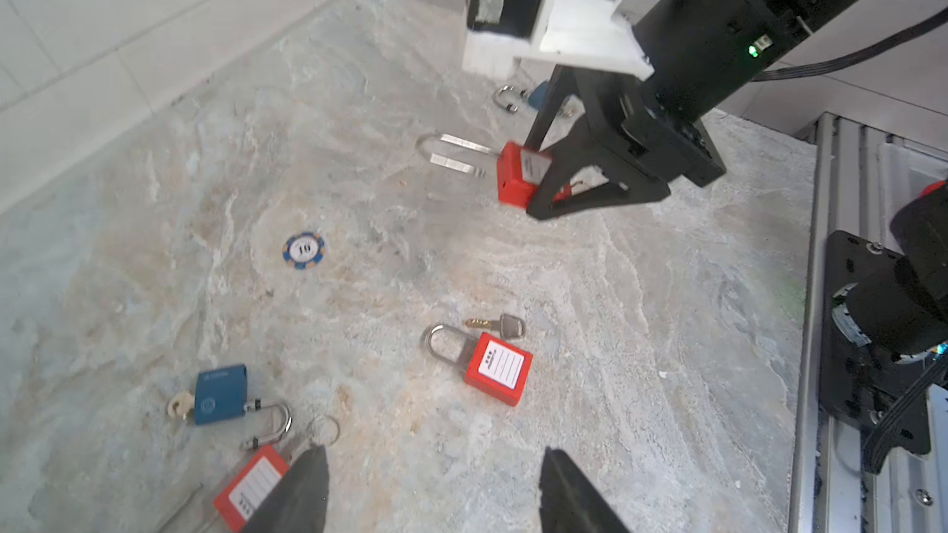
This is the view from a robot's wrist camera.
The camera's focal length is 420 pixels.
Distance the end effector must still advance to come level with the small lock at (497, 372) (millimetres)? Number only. 189
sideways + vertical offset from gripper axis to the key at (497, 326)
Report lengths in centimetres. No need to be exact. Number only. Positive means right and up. (+6, -16)
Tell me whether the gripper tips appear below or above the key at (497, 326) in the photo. below
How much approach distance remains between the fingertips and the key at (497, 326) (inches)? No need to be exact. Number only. 9
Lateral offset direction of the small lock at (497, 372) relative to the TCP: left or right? right
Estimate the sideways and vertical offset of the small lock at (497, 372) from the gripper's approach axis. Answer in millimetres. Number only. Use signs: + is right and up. (+54, -160)
